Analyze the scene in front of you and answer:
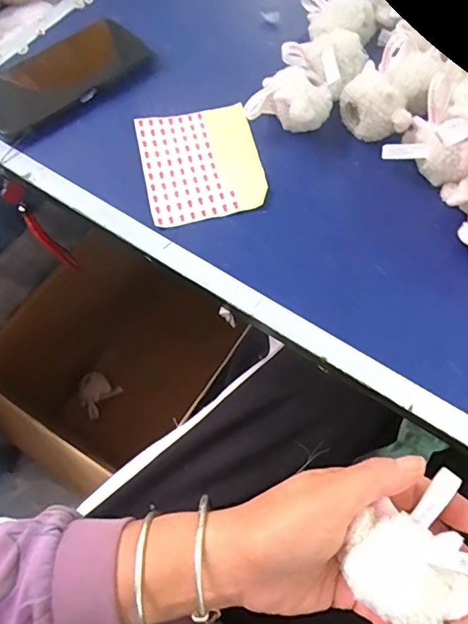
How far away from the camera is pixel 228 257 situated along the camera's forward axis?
363mm

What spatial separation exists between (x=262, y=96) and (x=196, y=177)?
0.09 meters

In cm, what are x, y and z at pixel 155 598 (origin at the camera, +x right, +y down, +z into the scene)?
(-4.4, 16.2, 26.9)

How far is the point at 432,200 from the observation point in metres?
0.38

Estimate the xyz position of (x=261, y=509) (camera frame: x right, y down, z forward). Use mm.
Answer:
(16, 111, 265)

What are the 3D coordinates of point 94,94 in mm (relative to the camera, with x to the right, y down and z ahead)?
(-132, -207, 441)

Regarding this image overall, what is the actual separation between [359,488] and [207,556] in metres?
0.09

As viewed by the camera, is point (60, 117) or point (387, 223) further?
point (60, 117)

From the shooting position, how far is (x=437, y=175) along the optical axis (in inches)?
14.68

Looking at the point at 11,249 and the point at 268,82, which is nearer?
the point at 268,82

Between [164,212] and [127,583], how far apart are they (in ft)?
0.86

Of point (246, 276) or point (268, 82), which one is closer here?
point (246, 276)

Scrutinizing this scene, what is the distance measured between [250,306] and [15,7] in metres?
0.48

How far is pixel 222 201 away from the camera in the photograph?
389mm

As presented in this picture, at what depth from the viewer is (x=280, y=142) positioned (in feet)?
1.35

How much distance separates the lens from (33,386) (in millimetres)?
756

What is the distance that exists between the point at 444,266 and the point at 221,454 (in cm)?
23.5

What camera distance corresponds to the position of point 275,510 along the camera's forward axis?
25.9cm

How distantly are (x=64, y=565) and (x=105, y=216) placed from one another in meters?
0.25

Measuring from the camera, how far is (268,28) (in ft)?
1.56

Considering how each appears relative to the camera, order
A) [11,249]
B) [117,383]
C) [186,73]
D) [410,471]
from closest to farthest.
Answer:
[410,471] < [186,73] < [11,249] < [117,383]

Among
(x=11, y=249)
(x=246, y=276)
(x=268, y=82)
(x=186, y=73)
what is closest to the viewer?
(x=246, y=276)

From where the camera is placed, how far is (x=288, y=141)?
0.41 m
